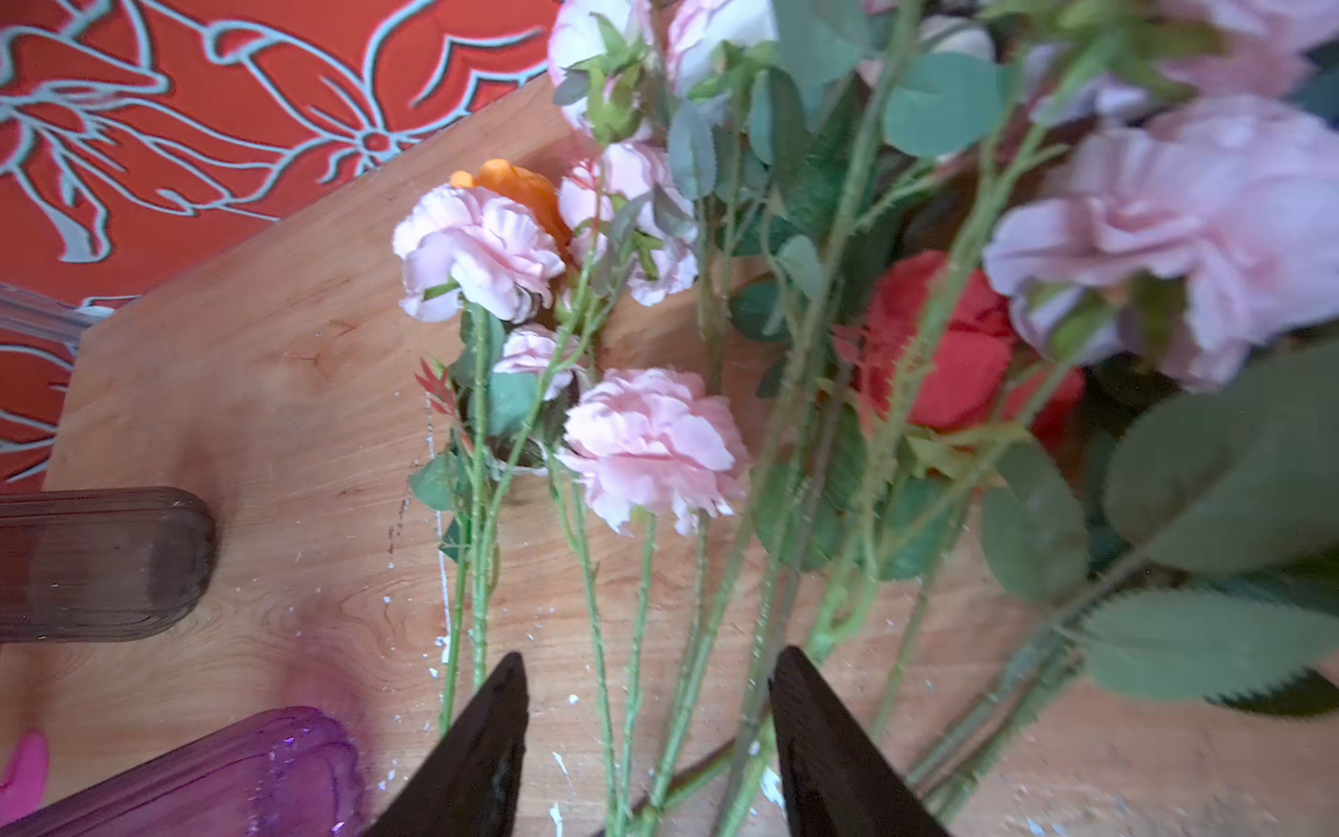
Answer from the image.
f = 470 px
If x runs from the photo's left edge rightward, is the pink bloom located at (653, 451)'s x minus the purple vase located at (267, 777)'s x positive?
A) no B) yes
B) yes
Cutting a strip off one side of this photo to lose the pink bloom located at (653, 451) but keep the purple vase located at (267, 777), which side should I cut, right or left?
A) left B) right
B) right
